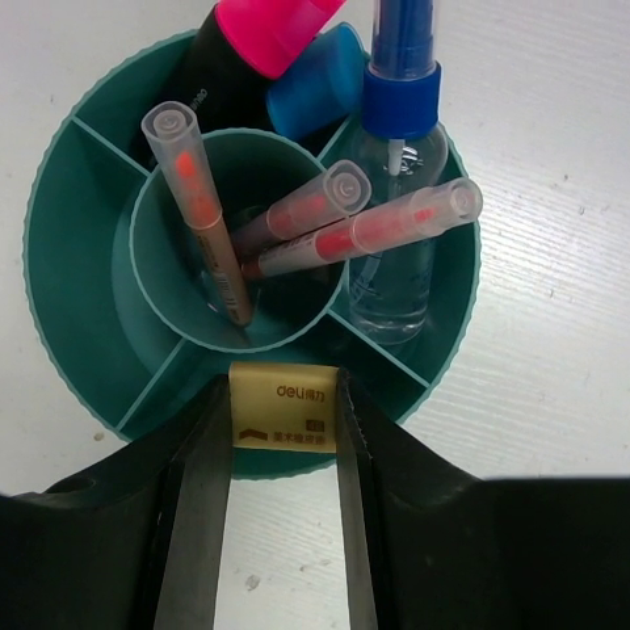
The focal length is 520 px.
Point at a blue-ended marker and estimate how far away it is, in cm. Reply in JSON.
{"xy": [318, 82], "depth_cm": 15.9}
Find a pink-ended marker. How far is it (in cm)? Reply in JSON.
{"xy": [264, 26], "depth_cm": 14.8}
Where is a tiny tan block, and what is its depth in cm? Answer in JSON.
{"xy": [285, 411], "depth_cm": 14.4}
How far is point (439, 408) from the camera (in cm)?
26.0
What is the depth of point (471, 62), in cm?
25.7
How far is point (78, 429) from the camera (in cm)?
26.2
